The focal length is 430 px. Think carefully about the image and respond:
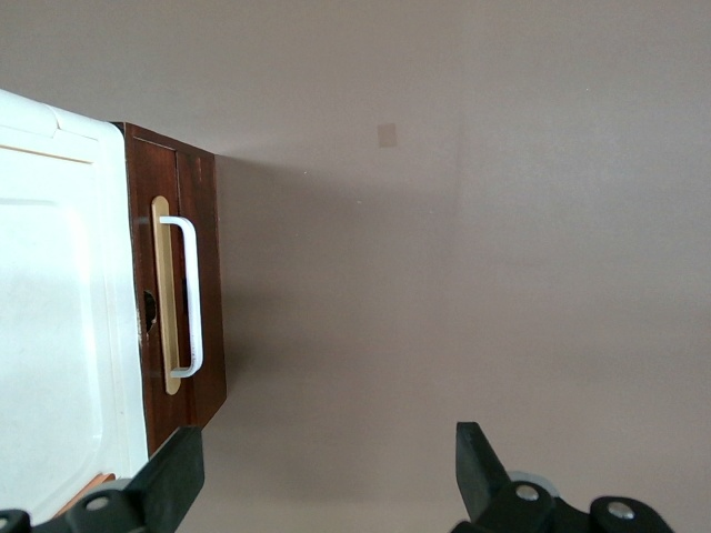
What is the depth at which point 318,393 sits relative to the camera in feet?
1.980

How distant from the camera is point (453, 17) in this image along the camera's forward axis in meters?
0.517

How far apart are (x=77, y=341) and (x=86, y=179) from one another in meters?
0.123

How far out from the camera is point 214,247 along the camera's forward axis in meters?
0.569

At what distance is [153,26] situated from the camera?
537 mm

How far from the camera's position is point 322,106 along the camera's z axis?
0.541 m

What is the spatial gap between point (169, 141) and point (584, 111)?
1.593 ft

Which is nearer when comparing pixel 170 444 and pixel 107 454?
pixel 170 444

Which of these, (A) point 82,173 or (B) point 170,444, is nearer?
(B) point 170,444

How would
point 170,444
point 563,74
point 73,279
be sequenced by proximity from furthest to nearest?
point 563,74, point 73,279, point 170,444

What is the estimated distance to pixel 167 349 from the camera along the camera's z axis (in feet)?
1.458

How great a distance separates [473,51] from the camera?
52.1 cm

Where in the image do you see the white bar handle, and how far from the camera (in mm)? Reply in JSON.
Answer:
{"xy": [190, 295], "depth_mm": 445}

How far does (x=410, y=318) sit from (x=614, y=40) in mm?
418

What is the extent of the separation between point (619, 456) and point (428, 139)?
51.0 cm

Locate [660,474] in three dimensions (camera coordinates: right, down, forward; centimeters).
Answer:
(42.1, 28.2, 59.8)

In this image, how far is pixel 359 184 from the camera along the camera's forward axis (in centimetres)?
55.4

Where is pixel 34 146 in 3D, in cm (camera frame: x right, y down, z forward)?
(-21.0, -8.2, 27.8)
